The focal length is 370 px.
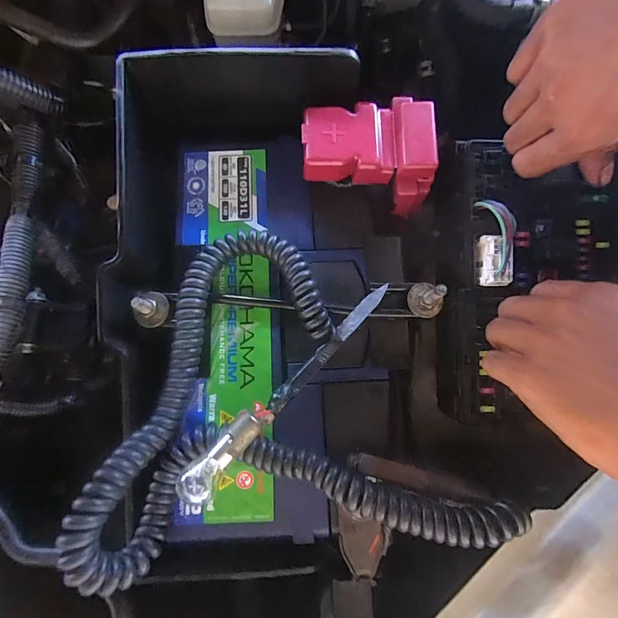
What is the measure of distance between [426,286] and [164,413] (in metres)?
0.199

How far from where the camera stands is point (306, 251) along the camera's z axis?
28.3 cm

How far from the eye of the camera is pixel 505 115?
0.859 ft

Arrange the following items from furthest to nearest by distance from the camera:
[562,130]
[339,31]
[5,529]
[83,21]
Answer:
[339,31] → [83,21] → [5,529] → [562,130]

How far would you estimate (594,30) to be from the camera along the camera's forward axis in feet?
0.620

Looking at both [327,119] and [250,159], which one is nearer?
[327,119]

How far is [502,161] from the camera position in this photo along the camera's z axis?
280 mm

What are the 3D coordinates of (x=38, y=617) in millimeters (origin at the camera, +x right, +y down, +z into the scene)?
(-194, 220, 269)

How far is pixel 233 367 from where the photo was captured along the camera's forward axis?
0.877 feet

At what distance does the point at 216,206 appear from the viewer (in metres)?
0.292

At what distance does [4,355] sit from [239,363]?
0.169 meters

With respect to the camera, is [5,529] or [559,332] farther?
[5,529]

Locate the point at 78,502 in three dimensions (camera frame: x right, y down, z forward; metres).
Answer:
(-0.124, 0.103, 0.200)

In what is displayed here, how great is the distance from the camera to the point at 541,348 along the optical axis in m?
0.192

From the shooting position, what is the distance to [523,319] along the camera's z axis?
22.0 cm

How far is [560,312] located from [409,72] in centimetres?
34.2

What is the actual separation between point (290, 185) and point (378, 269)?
0.100m

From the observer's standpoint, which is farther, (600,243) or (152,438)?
(600,243)

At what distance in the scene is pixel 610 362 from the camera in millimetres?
168

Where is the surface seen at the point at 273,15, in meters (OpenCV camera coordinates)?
(-0.030, -0.245, 0.301)

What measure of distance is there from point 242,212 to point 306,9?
27.0cm

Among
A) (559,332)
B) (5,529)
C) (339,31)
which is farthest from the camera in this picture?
(339,31)

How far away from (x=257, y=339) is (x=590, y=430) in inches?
7.78
